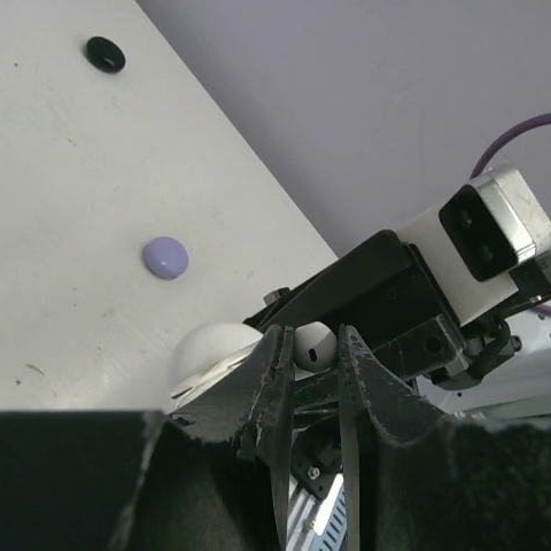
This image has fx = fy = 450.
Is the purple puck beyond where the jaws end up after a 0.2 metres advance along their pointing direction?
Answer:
yes
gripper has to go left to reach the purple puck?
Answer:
yes
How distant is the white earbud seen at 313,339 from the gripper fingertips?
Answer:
0.007 metres
